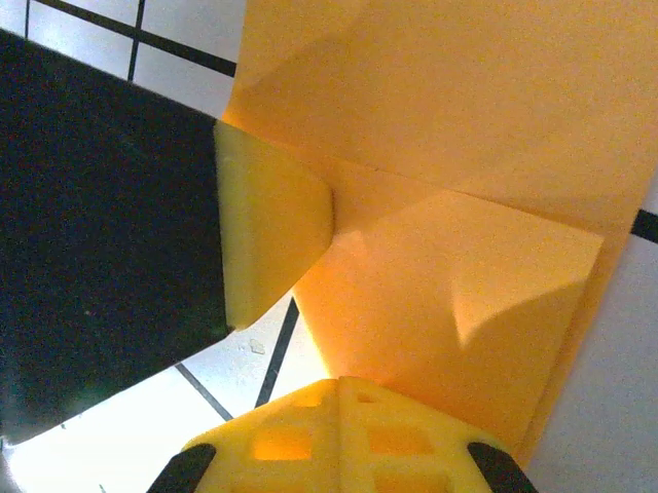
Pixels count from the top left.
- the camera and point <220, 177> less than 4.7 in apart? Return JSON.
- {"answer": true}
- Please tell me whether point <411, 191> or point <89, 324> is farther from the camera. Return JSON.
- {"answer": "point <411, 191>"}
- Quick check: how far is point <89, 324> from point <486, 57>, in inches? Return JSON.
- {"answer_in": 3.1}
